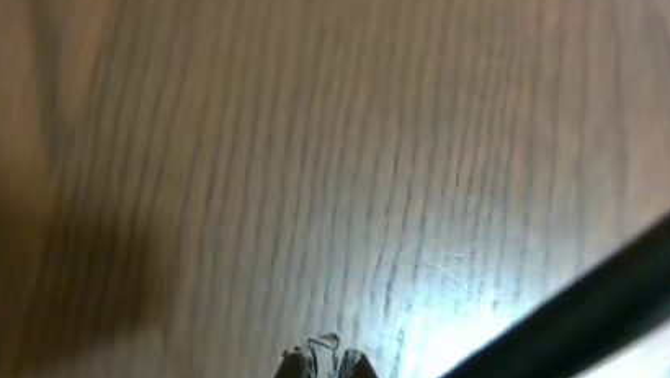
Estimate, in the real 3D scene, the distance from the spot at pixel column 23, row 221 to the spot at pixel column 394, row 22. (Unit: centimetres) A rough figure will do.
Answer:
Roughly 11 centimetres in a straight line.
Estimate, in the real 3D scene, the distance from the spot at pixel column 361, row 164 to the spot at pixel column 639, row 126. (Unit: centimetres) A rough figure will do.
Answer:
Roughly 11 centimetres in a straight line.
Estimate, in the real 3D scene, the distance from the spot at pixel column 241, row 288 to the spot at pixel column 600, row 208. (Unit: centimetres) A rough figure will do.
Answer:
Roughly 12 centimetres in a straight line.
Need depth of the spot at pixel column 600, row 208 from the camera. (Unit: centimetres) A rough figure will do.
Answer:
Its depth is about 18 centimetres.
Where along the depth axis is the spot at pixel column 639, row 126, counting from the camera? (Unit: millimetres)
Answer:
Maybe 187 millimetres.
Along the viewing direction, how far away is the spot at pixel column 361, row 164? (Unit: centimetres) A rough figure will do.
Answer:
About 15 centimetres.
